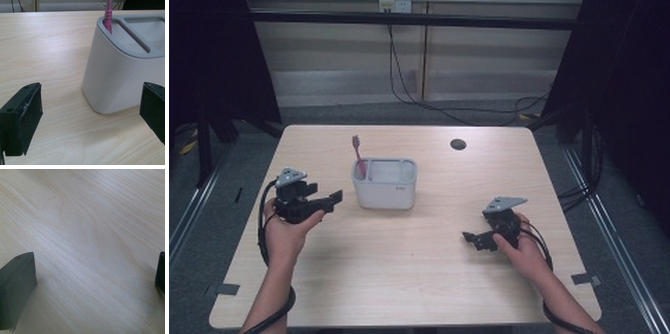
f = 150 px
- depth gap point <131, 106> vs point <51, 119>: 3 cm
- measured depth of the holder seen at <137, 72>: 15 cm
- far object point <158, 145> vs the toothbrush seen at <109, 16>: point <158, 145>
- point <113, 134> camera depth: 20 cm
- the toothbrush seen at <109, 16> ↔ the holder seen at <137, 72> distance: 7 cm
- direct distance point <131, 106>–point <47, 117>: 13 cm
